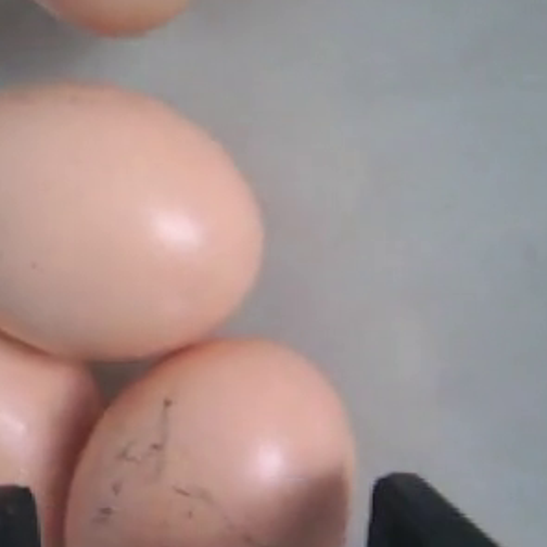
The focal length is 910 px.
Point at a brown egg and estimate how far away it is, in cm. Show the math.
Pixel: (206, 516)
Opposite edges: (72, 489), (346, 522)
Apparent size = √((346 − 72)² + (522 − 489)²) = 276 px
True size ≈ 4.1 cm
Depth = focal length × true size / apparent size = 910 × 4.1 / 276 = 13.5 cm
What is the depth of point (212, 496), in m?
0.125
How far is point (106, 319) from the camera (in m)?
0.131
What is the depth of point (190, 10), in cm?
16.3
